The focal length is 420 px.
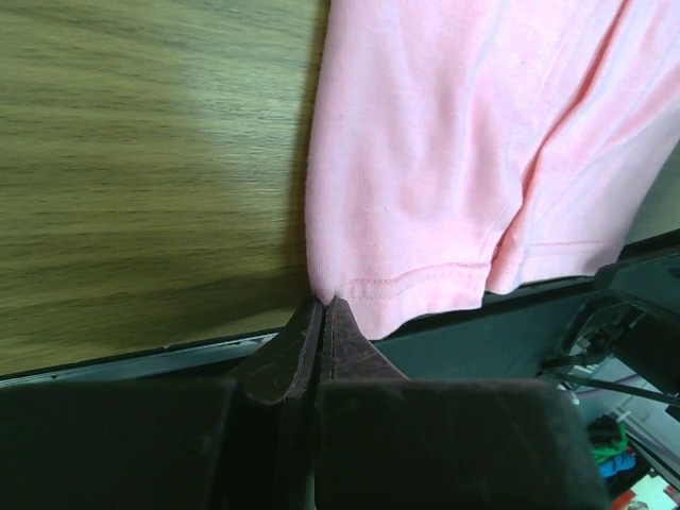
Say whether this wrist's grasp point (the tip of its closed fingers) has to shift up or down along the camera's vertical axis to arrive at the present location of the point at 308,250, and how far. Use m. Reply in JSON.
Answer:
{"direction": "up", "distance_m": 0.020}

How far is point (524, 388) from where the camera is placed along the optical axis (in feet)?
0.112

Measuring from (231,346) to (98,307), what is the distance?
0.158ft

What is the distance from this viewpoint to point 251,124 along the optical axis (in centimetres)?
10.7

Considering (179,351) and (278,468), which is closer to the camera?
(278,468)

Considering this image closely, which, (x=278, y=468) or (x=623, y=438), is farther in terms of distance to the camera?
(x=623, y=438)

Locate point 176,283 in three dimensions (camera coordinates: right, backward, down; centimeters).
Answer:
(-4.9, -12.3, 0.7)

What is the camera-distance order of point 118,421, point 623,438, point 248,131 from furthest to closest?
point 623,438, point 248,131, point 118,421

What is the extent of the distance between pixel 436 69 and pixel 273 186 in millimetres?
60

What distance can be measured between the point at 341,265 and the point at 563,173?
0.388 feet

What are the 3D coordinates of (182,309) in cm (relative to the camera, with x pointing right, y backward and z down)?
(-5.0, -12.9, 1.5)

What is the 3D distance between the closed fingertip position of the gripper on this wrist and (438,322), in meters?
0.091

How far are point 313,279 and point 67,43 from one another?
92 mm

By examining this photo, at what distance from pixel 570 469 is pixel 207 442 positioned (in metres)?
0.030

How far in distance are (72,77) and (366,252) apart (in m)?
0.097

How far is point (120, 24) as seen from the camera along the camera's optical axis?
0.268 ft

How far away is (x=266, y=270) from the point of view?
0.138 m

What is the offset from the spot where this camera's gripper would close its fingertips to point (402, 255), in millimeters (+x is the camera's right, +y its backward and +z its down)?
(29, -11, -18)

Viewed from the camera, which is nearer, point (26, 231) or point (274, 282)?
point (26, 231)

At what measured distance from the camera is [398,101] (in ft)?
0.403

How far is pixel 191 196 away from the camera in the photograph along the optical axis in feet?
0.360

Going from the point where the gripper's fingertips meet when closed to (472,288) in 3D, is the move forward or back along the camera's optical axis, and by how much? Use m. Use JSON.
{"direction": "forward", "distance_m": 0.047}

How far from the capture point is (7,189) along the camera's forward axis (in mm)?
88

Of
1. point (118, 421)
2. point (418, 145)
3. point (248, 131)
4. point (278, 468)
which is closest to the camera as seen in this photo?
point (118, 421)

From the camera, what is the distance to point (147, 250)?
11.2 cm

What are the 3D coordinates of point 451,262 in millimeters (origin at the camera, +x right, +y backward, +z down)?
(47, -182, 1)

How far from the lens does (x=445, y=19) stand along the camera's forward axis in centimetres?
11.6
